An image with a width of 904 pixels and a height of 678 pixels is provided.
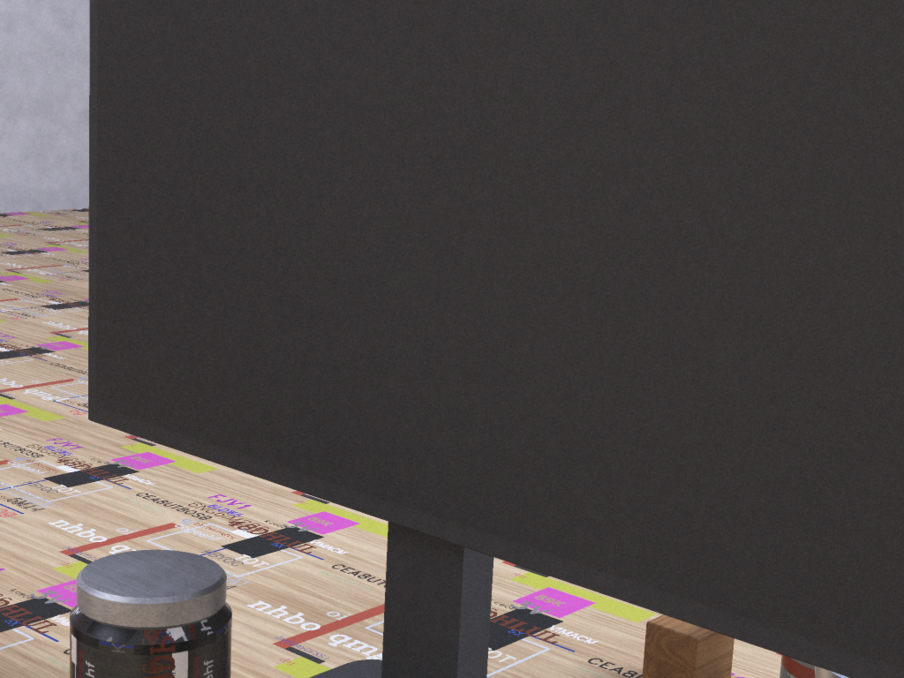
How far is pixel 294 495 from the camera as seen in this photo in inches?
51.05

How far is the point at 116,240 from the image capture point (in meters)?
0.93

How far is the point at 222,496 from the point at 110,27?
0.49 meters

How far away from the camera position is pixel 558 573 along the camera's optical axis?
72.4cm

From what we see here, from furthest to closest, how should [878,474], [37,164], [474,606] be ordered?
[37,164] → [474,606] → [878,474]

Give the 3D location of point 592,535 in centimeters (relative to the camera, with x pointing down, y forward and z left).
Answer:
(9.3, 70.6, -6.7)

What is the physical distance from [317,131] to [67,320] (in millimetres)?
1309

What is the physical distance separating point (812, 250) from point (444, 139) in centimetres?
20.8

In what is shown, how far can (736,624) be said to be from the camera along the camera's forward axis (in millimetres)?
659

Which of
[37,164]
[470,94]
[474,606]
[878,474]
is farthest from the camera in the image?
[37,164]

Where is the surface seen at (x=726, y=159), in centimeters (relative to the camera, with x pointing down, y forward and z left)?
(-7.7, 63.6, -11.7)

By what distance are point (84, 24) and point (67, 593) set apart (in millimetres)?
2401

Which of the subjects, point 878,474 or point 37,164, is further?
point 37,164

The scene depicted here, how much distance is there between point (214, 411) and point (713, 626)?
1.145 ft

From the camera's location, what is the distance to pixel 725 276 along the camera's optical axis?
2.109ft

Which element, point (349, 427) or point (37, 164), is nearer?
point (349, 427)

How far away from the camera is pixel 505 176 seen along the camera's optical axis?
2.355 ft

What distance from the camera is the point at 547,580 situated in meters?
1.12

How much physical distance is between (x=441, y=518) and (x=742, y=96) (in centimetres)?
27.4

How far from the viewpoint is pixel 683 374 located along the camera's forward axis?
66.2 centimetres

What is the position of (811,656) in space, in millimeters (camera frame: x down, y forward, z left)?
(135, 636, -153)

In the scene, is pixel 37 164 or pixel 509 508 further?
pixel 37 164

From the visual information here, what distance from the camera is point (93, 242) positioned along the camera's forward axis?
37.37 inches
